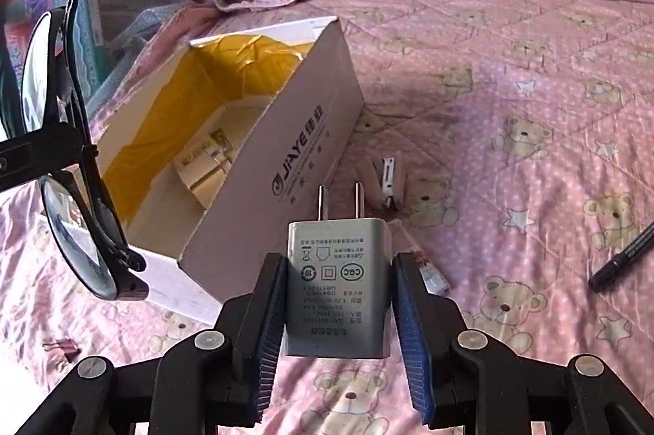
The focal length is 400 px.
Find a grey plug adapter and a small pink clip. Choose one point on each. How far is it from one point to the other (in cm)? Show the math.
Grey plug adapter: at (338, 288), depth ≈ 11.0 cm
Small pink clip: at (62, 348), depth ≈ 32.4 cm
Difference across the image ≈ 34.3 cm
Depth difference = 32.4 − 11.0 = 21.4 cm
Distance = √(difference across the image² + depth difference²) = √(34.3² + 21.4²) = 40.4 cm
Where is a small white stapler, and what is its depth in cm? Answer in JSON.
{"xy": [387, 182], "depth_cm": 36.4}
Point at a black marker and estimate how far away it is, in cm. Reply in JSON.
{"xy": [638, 242], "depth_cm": 24.3}
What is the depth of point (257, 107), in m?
0.548
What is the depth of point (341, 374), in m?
0.262
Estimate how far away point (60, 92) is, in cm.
14.4
